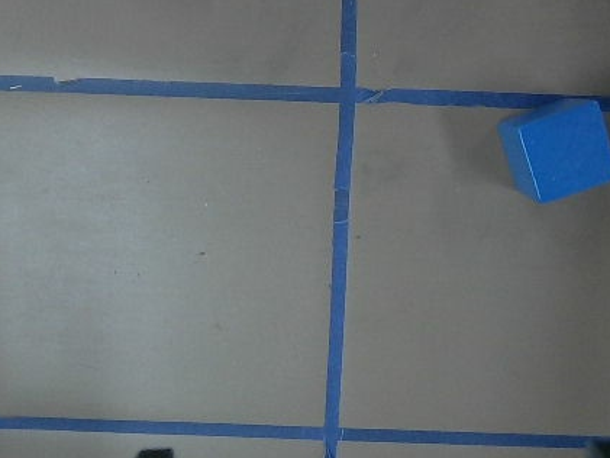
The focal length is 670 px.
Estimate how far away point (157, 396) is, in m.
0.475
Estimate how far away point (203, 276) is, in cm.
45.9
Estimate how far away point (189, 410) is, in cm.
47.7
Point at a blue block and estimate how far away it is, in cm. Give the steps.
Location: (558, 150)
Opposite edges: (508, 167), (609, 133)
Apparent size = √((609 - 508)² + (167 - 133)²) = 107 px
True size ≈ 6.3 cm
Depth = focal length · true size / apparent size = 670 · 6.3 / 107 = 39.4 cm
